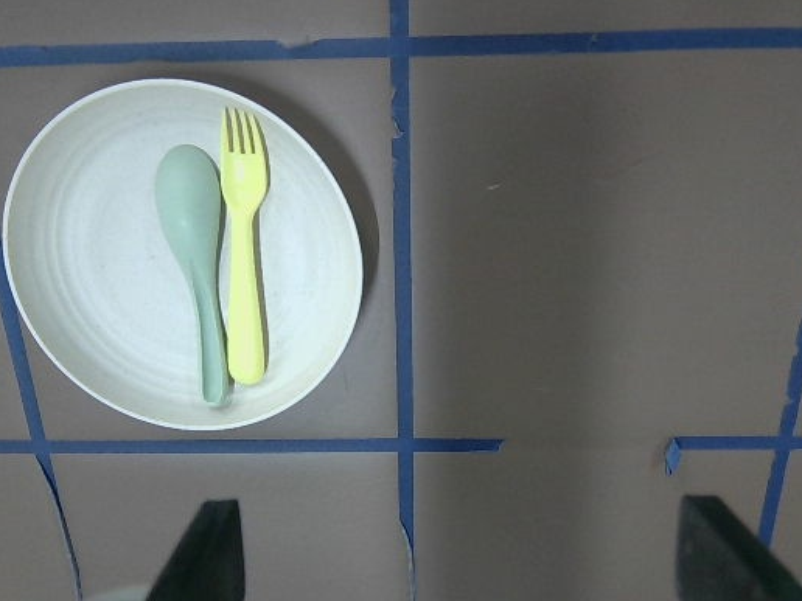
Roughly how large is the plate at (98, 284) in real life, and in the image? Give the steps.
Real size ≈ 19.3 cm
Edges: (5, 254), (359, 254)
Size in the image = 359 - 5 = 354 px
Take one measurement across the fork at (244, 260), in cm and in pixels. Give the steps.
Real size ≈ 15.4 cm
Edges: (244, 111), (244, 382)
Size in the image = 382 - 111 = 271 px
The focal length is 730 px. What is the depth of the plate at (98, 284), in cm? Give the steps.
Depth = focal length × real size / size in the image = 730 × 19.3 / 354 = 39.8 cm
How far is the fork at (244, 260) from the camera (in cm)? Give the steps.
Depth = focal length × real size / size in the image = 730 × 15.4 / 271 = 41.5 cm
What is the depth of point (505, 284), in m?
0.42
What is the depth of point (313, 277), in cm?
41.9
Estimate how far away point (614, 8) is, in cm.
36.8
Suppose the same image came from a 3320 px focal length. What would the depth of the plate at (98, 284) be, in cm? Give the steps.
Depth = focal length × real size / size in the image = 3320 × 19.3 / 354 = 181.0 cm
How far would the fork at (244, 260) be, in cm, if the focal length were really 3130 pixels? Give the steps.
Depth = focal length × real size / size in the image = 3130 × 15.4 / 271 = 177.9 cm
